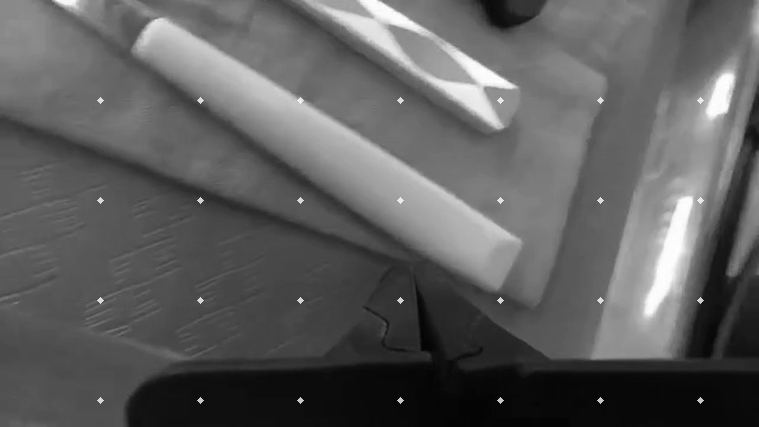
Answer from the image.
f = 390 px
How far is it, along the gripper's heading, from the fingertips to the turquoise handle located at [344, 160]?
For the fingertips to be even with the turquoise handle located at [344, 160], the arm must advance 7 mm.
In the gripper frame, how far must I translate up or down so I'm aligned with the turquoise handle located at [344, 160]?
In the end effector frame, the vertical misalignment between the approach axis and the turquoise handle located at [344, 160] is 34 mm up.
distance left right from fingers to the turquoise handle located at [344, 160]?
The off-center distance of the turquoise handle located at [344, 160] from the gripper centerline is 20 mm left.
